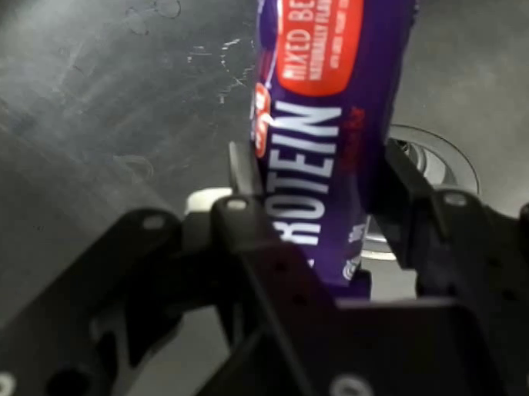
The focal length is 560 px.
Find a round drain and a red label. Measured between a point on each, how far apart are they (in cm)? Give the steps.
Round drain: pixel (436, 157), depth ≈ 35.3 cm
Red label: pixel (319, 18), depth ≈ 12.5 cm
Gap across the image ≈ 12.7 cm
Depth gap = 35.3 − 12.5 = 22.8 cm
Straight-line distance = √(gap across the image² + depth gap²) = √(12.7² + 22.8²) = 26.1 cm
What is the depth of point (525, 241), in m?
0.118
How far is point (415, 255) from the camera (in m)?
0.131
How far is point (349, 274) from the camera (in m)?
0.162
